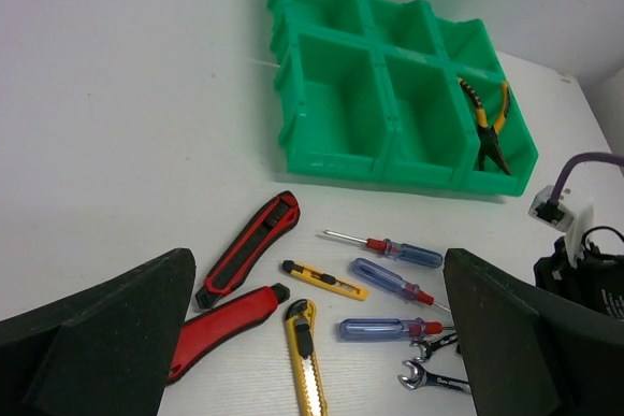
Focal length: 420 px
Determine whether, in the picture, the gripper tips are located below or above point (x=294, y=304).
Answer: Above.
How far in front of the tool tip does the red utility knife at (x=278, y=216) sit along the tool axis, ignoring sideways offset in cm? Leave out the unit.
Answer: 19.6
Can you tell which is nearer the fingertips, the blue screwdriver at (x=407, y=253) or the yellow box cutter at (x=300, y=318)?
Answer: yellow box cutter
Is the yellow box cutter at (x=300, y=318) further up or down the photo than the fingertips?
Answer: Down.
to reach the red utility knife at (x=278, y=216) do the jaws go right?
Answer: No.
